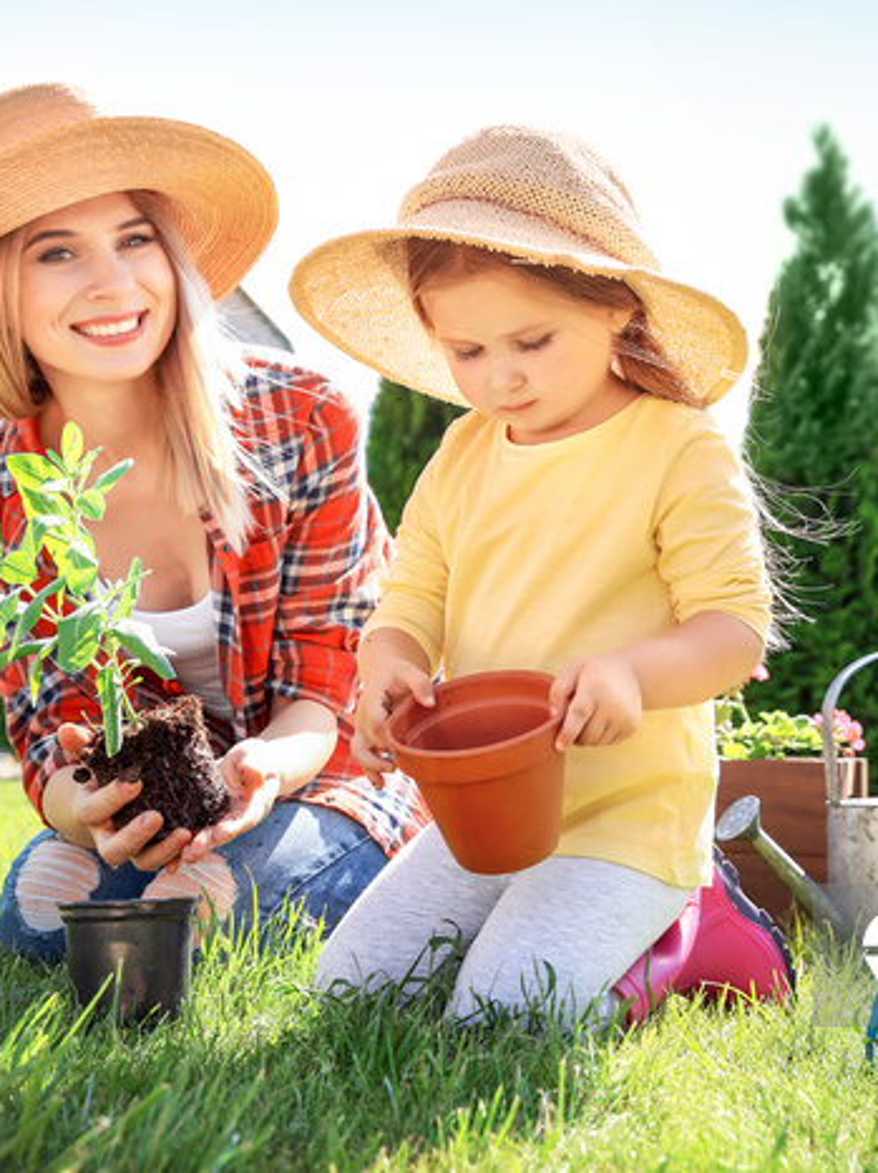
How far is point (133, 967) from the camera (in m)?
1.968
